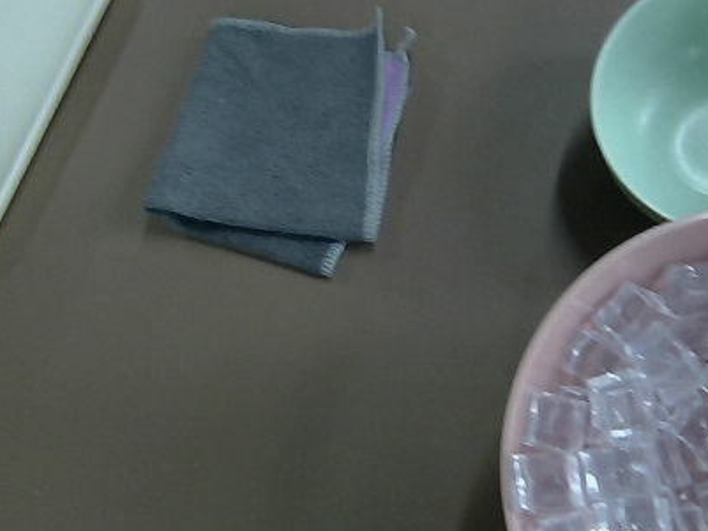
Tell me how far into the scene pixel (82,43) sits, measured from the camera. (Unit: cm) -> 50.1 cm from the camera.
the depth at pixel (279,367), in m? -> Close to 0.426 m.
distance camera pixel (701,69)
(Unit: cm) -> The depth is 40.8 cm.
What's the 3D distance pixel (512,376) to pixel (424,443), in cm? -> approx 5.5 cm
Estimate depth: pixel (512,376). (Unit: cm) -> About 39.8 cm.
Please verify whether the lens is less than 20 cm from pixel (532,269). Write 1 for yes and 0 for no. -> 0
